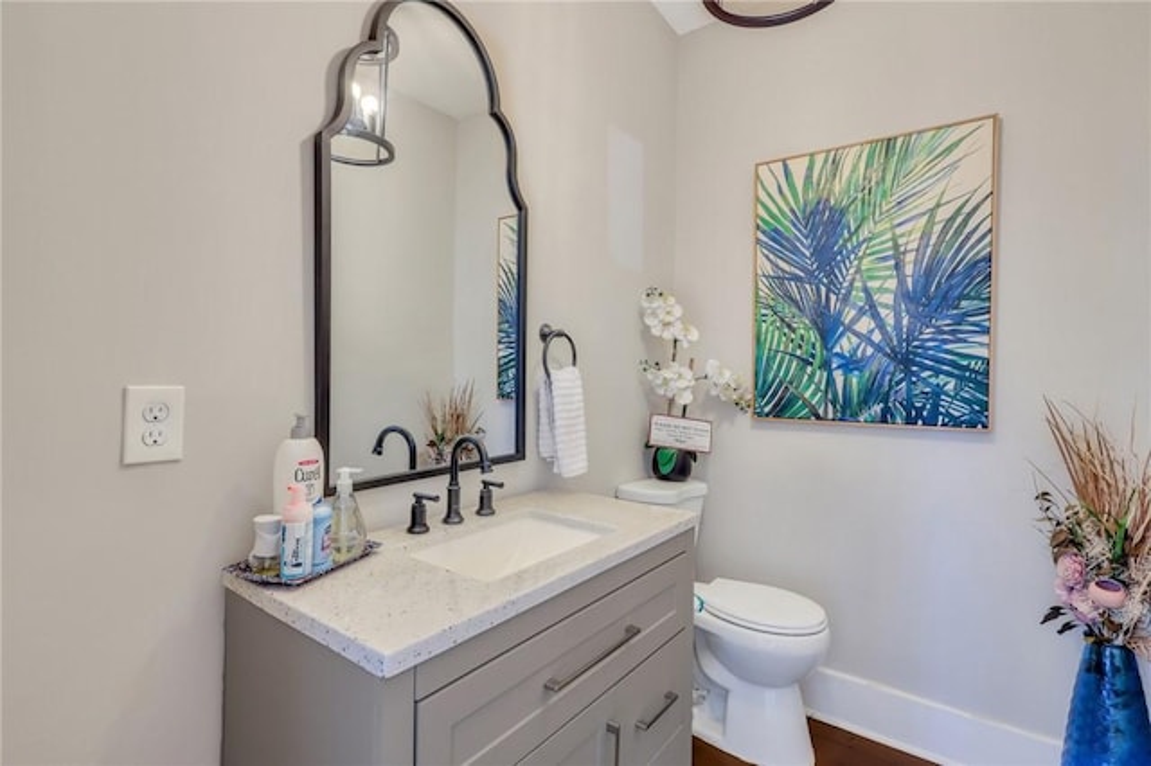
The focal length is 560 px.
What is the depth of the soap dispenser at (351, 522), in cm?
103.0
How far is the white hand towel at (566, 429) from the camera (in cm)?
164.5
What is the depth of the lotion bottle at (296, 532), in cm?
91.0
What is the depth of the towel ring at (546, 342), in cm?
169.3
